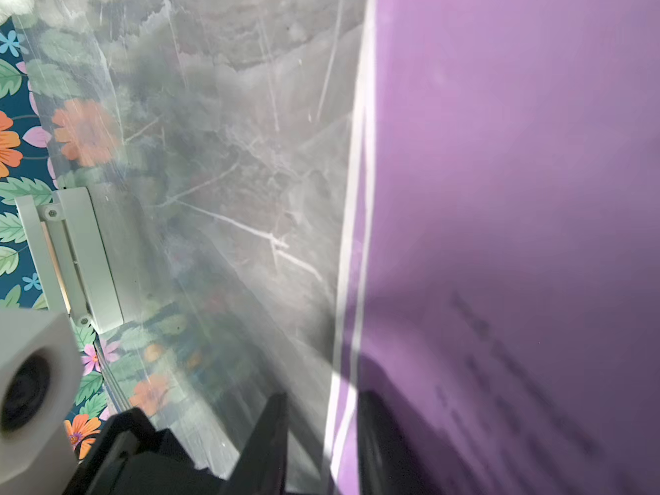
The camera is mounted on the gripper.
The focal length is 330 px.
Operator: Shift needed to aim at the purple sheet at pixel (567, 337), excluding any forward motion? Give it in metres. Answer in JSON. Count right and down as positive.
Robot: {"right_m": 0.043, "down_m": -0.045}
Operator: What depth would a depth sensor at the camera report for the purple sheet? Give it in metres. Answer in JSON.
Robot: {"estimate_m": 0.057}
